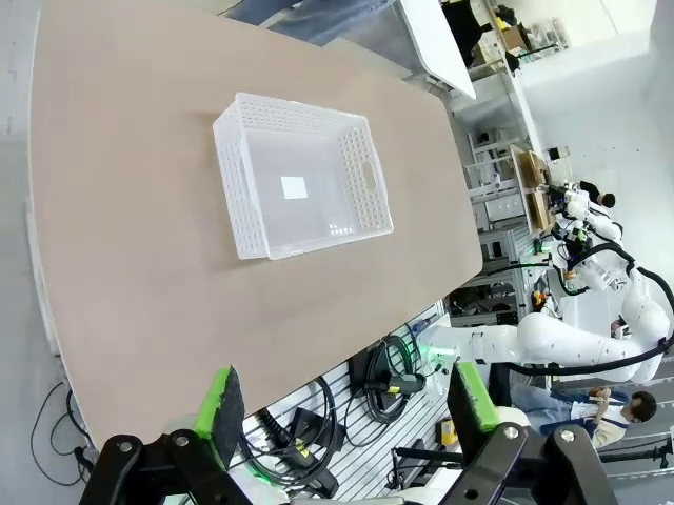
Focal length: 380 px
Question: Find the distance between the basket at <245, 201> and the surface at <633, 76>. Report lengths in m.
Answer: 4.884 meters

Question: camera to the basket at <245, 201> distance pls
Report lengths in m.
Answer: 0.447 meters

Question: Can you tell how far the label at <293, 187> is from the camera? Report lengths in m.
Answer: 0.587 meters

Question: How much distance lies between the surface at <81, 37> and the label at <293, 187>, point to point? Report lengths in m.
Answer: 0.388 meters

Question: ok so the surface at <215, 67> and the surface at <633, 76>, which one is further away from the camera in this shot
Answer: the surface at <633, 76>

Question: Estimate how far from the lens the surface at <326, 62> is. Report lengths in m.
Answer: 0.707 meters

